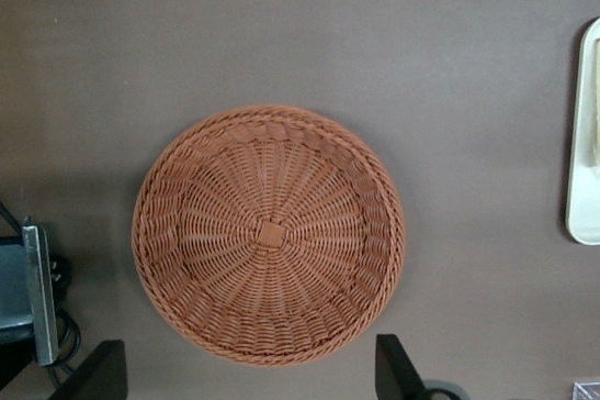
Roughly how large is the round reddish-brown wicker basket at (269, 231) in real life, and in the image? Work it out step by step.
True span ≈ 28.9 cm
Edges: (133, 235), (404, 235)
Span in the image = 404 − 133 = 271 px
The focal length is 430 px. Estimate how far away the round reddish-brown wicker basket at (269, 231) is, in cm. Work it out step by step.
Distance from the camera = focal length × true span ÷ span in the image = 430 × 28.9 ÷ 271 = 45.9 cm
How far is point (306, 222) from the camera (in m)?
0.497
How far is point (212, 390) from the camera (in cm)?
55.8
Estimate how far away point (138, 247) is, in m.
0.454
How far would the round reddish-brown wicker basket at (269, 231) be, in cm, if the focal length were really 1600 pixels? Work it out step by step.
Distance from the camera = focal length × true span ÷ span in the image = 1600 × 28.9 ÷ 271 = 170.6 cm
